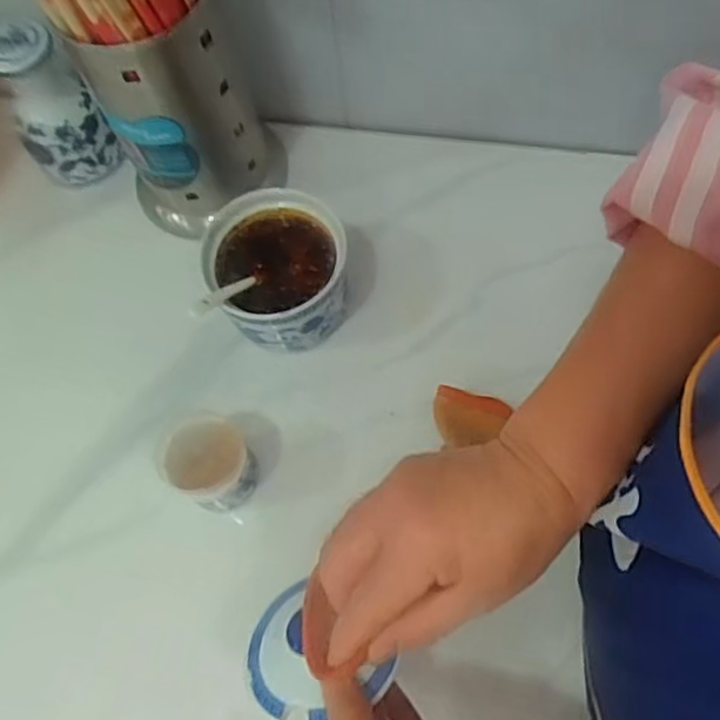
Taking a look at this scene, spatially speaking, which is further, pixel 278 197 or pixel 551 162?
pixel 551 162

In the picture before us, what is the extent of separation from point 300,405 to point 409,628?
8.45 inches

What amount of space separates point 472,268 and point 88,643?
0.360 m

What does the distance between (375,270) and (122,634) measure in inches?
11.80

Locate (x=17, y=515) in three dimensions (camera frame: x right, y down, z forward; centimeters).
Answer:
(-22.8, 10.3, 49.9)

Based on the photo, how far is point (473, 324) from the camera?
1.727 ft

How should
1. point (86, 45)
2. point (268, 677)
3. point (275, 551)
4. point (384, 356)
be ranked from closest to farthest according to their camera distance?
1. point (268, 677)
2. point (86, 45)
3. point (275, 551)
4. point (384, 356)

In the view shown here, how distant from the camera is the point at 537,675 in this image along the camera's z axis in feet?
1.415

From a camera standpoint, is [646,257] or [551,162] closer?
[646,257]

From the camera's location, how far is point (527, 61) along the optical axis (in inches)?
19.71

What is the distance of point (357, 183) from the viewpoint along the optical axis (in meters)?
0.581

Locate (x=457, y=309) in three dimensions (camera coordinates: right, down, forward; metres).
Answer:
(0.071, -0.037, 0.534)

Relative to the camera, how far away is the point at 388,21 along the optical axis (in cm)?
48.9

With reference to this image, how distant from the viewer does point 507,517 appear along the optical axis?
30.5 cm

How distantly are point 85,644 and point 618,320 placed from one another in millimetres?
369

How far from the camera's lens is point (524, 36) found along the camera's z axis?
0.484 m

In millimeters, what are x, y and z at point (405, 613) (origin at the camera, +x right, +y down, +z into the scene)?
(20, 110, 318)

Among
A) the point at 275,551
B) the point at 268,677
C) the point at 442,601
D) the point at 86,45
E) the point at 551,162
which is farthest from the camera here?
the point at 551,162

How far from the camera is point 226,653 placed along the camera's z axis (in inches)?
17.55

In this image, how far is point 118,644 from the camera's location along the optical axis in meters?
0.458

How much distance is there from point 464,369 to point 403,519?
215mm

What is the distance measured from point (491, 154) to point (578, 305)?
0.148 m

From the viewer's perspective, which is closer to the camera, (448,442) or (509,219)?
(448,442)
